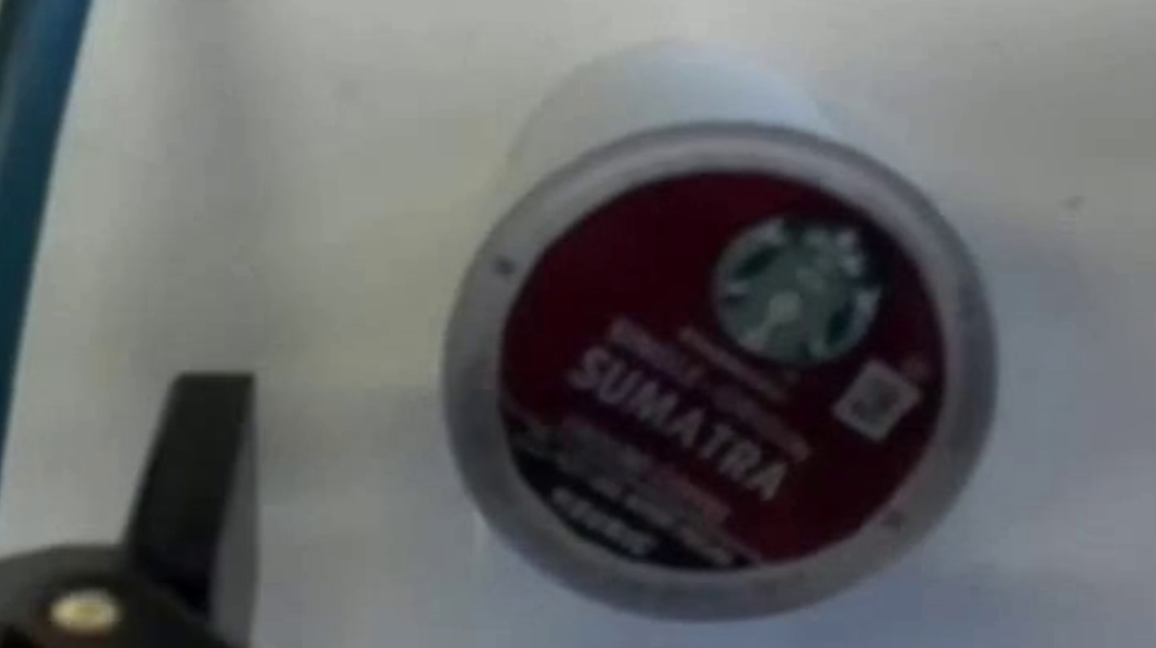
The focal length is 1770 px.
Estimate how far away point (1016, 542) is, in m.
0.209
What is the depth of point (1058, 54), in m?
0.185
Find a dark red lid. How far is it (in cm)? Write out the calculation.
Pixel: (726, 373)
Edge pixels: (446, 368), (987, 368)
Size in the image = 987 − 446 = 541 px
Actual size ≈ 4.8 cm
Depth = focal length × actual size / size in the image = 1770 × 4.8 / 541 = 15.7 cm
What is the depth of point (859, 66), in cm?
18.7
